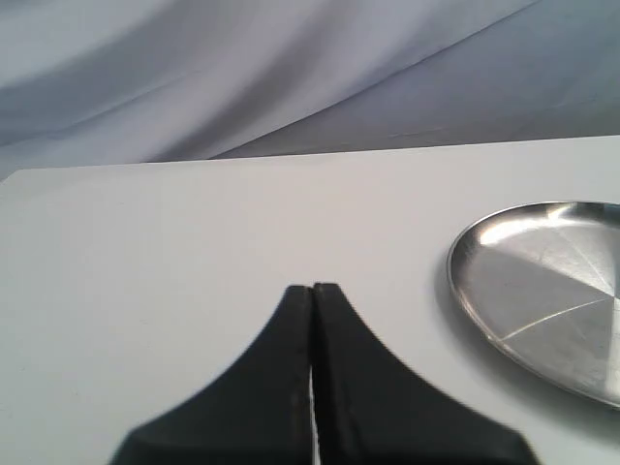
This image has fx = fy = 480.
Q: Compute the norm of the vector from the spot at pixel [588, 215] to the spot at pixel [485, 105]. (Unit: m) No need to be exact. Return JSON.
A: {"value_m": 0.50}
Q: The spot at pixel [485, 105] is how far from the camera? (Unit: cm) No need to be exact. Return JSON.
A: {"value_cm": 90}
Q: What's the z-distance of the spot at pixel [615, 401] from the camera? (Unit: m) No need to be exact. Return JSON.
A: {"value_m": 0.30}
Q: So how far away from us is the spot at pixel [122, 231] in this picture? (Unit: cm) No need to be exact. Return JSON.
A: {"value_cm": 53}
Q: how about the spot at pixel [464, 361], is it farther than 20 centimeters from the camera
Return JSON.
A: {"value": true}
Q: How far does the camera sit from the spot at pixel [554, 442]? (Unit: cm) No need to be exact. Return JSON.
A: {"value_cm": 29}
